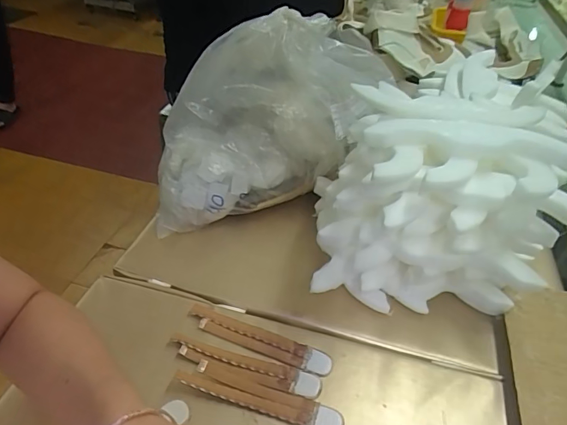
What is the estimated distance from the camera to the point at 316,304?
1.594 ft

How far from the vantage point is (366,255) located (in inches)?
17.65

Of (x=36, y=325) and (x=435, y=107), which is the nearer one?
(x=36, y=325)

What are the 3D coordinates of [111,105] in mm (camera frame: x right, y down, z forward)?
(-806, -503, 1995)

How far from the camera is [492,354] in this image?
17.68 inches

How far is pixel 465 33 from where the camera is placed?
3.322ft

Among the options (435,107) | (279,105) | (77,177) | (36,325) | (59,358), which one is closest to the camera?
(59,358)

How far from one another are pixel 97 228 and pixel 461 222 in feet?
4.42

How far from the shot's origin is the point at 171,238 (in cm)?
54.6

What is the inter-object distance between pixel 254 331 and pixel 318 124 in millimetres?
265

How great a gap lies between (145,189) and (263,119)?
1.24m

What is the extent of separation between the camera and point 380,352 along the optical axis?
440mm

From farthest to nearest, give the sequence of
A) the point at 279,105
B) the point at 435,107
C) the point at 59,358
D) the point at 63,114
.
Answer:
1. the point at 63,114
2. the point at 279,105
3. the point at 435,107
4. the point at 59,358

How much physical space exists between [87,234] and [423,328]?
1.30 meters

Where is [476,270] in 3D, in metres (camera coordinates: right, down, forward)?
(0.193, 0.058, 0.434)

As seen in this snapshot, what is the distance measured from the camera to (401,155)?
0.42 metres

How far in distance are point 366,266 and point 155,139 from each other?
158.3 cm

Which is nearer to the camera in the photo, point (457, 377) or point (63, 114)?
point (457, 377)

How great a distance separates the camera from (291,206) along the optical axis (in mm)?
597

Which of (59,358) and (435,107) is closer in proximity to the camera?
(59,358)

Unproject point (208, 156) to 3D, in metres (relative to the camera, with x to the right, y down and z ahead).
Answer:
(-0.094, -0.069, 0.529)

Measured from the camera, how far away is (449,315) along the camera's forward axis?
0.48 m

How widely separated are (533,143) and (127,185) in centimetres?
149.8
